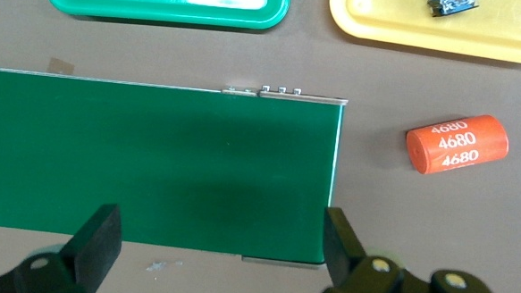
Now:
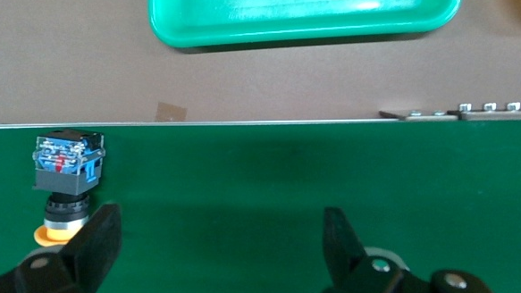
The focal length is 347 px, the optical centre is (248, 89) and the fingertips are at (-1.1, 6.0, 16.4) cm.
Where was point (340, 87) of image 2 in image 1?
[199, 63]
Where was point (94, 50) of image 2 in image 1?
out of view
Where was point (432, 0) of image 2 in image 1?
[270, 6]
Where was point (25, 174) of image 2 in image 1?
out of view
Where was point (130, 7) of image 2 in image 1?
out of view
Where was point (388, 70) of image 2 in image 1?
[235, 54]
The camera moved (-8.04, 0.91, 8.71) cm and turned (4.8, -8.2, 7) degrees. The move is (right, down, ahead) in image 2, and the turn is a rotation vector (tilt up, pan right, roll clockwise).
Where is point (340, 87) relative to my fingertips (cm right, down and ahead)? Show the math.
Same point in image 1: (199, 63)
Lens distortion: small
Without the rotation = (199, 63) rotated by (-4.8, 8.2, -7) degrees = (248, 95)
Parallax in x = 248 - 340 = -92 px
Pixels from centre = 248 - 248 = 0 px
Depth = (focal length * move right - pixels from centre * move ahead) / parallax = (347 * (-8.04) - 0 * 8.71) / (-92) = (-2789.88 - 0) / (-92) = -2789.88 / (-92) = 30.3 cm
Right of the camera = (x - centre x) * depth / focal length = (340 - 248) * 30.3 / 347 = 8.0 cm
Down from the camera = (y - centre y) * depth / focal length = (87 - 89) * 30.3 / 347 = -0.2 cm
Offset = (right, down, depth) - fingertips = (8.0, -0.2, 30.3) - (-1.1, 6.0, 16.4) = (9.1, -6.2, 13.9) cm
Between the fingers? no
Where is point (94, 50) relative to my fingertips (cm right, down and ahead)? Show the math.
Same point in image 1: out of view, so can't triangulate
Depth by eye ≈ 33.9 cm
Right of the camera = (x - centre x) * depth / focal length = (94 - 248) * 33.9 / 347 = -15.0 cm
Down from the camera = (y - centre y) * depth / focal length = (50 - 89) * 33.9 / 347 = -3.8 cm
Offset = (right, down, depth) - fingertips = (-15.0, -3.8, 33.9) - (-1.1, 6.0, 16.4) = (-13.9, -9.8, 17.5) cm
Between the fingers? no
